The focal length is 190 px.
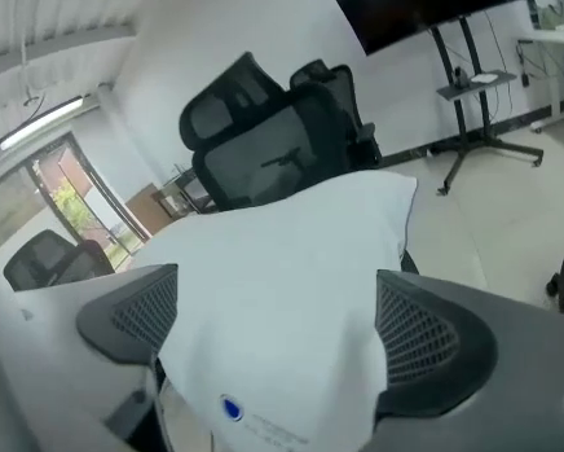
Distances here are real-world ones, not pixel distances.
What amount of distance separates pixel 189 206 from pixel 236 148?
2.558 m

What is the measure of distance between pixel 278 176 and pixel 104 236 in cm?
378.7

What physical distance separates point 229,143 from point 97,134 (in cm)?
356.4

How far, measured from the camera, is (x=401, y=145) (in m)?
1.396

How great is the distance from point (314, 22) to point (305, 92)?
4.256 feet

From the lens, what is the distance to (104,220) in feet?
8.920

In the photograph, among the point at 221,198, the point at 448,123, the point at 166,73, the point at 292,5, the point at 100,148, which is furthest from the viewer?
the point at 100,148

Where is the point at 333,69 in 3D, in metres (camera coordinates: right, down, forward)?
(0.334, -0.955, 0.946)

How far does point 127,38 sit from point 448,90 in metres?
3.140

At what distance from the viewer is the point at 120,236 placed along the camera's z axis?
9.703ft

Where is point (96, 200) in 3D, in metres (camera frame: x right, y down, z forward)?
(-3.220, -0.277, 2.604)

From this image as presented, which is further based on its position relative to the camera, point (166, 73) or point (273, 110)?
point (166, 73)

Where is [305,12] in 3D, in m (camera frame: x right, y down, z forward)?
(0.193, -1.499, 0.875)

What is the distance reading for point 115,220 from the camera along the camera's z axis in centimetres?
288.5

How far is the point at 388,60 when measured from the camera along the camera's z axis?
96.3 centimetres

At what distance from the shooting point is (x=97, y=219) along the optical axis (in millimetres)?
2626

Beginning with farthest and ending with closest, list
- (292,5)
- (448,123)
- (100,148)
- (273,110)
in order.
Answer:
(100,148)
(448,123)
(292,5)
(273,110)

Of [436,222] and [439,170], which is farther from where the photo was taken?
[439,170]

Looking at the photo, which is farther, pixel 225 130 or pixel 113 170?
pixel 113 170

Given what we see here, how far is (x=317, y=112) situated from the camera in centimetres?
36.6

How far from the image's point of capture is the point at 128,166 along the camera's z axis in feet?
8.727

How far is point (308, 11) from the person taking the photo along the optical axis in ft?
2.828

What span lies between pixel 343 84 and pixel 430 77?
2.337 feet
